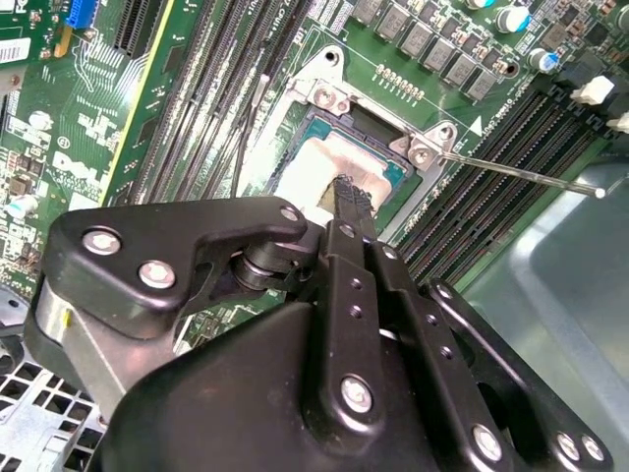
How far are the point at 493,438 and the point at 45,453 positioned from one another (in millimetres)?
252

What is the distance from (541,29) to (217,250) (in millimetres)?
141

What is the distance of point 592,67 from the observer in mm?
134

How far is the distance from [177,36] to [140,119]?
31 millimetres

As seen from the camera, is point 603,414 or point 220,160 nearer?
point 603,414

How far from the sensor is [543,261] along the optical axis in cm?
17.3

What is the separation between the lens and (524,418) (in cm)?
8.8

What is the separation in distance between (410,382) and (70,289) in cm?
6.8

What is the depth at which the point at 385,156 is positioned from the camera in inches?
6.39

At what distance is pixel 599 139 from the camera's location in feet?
0.53

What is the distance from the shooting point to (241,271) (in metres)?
0.11

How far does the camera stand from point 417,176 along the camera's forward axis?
170 millimetres

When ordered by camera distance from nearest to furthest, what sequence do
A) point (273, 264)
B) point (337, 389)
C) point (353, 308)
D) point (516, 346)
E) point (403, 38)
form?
point (337, 389) → point (353, 308) → point (273, 264) → point (403, 38) → point (516, 346)

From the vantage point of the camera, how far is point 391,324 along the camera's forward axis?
0.10 metres

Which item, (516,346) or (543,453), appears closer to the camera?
(543,453)

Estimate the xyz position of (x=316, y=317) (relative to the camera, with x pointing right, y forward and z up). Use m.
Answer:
(0.001, 0.083, -0.018)

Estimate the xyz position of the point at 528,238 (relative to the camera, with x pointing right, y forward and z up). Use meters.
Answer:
(0.102, 0.183, -0.002)

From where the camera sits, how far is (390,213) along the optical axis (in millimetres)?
179

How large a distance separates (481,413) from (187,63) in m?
0.15

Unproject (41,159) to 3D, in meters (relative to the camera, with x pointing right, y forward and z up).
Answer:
(-0.121, 0.172, 0.033)

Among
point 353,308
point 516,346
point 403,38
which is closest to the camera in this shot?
point 353,308

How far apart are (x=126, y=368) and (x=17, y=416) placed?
0.23 meters

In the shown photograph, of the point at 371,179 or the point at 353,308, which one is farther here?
the point at 371,179
